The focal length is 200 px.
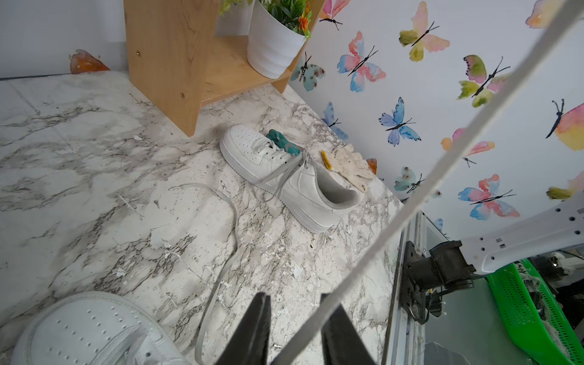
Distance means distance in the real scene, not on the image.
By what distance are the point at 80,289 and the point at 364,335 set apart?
1.395ft

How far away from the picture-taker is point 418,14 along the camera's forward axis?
1.764 ft

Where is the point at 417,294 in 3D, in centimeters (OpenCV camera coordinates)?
(28.5, 23.7, 47.5)

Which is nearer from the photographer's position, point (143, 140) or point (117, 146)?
point (117, 146)

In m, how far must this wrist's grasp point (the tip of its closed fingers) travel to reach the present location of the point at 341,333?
0.031

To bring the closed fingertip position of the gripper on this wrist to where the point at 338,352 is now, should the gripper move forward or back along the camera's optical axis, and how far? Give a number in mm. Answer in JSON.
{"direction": "back", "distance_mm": 33}

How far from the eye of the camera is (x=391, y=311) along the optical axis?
442mm

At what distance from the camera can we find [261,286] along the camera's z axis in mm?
326

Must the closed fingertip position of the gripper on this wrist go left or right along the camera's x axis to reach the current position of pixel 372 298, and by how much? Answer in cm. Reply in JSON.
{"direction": "right", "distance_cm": 16.5}

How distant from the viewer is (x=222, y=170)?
398 millimetres

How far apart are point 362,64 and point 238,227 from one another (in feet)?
1.993

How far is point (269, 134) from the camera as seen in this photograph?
1.656 ft

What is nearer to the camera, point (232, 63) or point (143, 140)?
point (143, 140)

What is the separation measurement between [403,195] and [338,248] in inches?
17.82

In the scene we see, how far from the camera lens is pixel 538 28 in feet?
1.486

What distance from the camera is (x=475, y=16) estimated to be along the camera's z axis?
491 millimetres

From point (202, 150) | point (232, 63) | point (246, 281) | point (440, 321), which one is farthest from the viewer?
point (440, 321)

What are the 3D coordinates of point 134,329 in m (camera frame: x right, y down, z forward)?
(-0.144, 0.121, 0.184)

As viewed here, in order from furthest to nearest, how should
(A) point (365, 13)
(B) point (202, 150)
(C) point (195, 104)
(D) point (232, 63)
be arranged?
(A) point (365, 13)
(D) point (232, 63)
(B) point (202, 150)
(C) point (195, 104)

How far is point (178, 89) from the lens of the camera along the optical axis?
0.343 m

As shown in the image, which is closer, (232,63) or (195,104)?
(195,104)

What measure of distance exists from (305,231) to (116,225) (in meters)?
0.305

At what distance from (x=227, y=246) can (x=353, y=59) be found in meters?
0.646

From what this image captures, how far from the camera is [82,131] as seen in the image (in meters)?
0.304

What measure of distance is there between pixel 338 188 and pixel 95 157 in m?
0.390

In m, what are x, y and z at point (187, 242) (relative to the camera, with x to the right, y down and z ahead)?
(-0.158, 0.079, 0.302)

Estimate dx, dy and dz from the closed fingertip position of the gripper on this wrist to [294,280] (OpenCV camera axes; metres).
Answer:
(-0.001, 0.105, 0.265)
